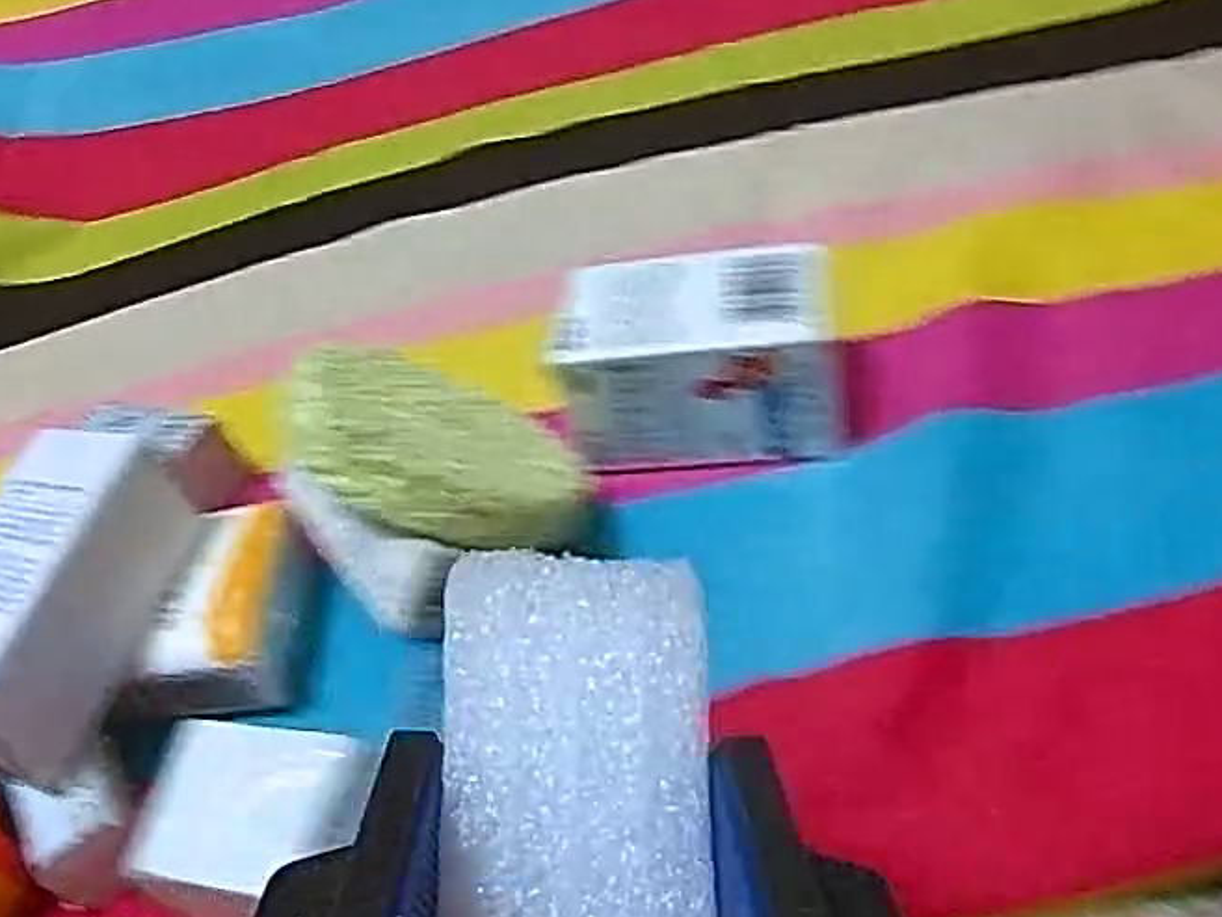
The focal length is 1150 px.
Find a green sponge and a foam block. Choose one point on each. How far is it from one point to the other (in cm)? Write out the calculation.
Green sponge: at (439, 460), depth ≈ 25.3 cm
Foam block: at (573, 661), depth ≈ 12.0 cm
Offset in the image plane ≈ 3.6 cm
Depth offset = 25.3 − 12.0 = 13.3 cm
Total distance = √(offset in the image plane² + depth offset²) = √(3.6² + 13.3²) = 13.8 cm
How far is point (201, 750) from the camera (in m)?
0.232
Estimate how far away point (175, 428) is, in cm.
32.4
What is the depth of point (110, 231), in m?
0.502
